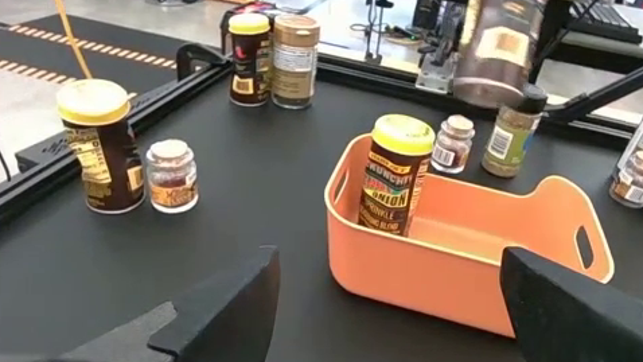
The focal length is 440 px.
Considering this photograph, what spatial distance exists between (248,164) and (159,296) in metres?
0.191

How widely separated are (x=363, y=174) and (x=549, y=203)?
167mm

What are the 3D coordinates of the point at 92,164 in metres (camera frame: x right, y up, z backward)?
(-0.187, 0.013, -0.369)

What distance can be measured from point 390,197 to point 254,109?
29.5 cm

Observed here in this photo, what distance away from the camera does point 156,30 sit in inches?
134.65

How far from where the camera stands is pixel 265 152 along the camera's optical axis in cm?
50.4

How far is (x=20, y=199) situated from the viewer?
1.248ft

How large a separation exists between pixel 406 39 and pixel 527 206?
3.633 m

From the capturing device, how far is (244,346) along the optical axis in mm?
82

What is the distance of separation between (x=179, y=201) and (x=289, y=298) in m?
0.140

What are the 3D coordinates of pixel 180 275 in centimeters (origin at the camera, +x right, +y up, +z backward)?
(-10.9, -7.3, -34.3)

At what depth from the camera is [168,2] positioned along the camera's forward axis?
4040mm

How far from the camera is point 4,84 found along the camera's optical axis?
246.1cm

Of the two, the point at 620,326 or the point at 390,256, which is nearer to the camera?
the point at 620,326

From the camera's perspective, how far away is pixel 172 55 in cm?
301.7

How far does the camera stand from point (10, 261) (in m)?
0.338

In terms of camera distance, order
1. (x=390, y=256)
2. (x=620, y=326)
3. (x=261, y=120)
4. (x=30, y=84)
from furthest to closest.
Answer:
1. (x=30, y=84)
2. (x=261, y=120)
3. (x=390, y=256)
4. (x=620, y=326)

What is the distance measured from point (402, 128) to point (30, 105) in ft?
8.203

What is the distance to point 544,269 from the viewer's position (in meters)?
0.085

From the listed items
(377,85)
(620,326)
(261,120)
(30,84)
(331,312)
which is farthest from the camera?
(30,84)

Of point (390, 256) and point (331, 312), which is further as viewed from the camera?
point (331, 312)

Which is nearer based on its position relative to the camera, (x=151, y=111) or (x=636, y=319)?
(x=636, y=319)

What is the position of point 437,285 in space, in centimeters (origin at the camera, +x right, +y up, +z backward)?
(8.1, -7.3, -29.4)
